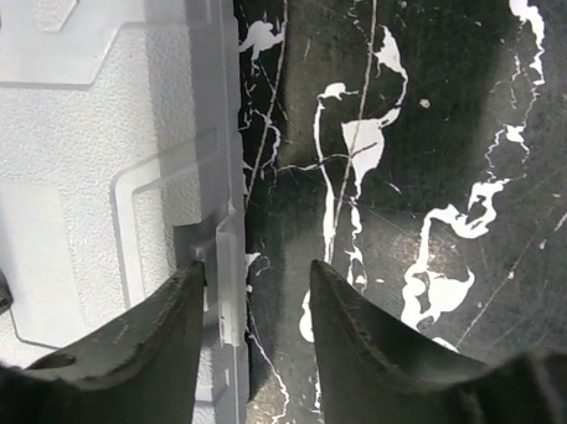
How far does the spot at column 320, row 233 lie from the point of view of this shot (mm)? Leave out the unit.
179
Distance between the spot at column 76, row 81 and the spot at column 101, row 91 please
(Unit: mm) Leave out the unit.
8
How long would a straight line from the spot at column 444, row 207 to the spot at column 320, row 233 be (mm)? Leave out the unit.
44
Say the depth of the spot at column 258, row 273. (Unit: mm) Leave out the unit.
193
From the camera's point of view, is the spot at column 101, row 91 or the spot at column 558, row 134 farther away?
spot at column 558, row 134
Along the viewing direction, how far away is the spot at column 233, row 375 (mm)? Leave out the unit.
180
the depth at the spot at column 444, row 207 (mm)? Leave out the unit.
164
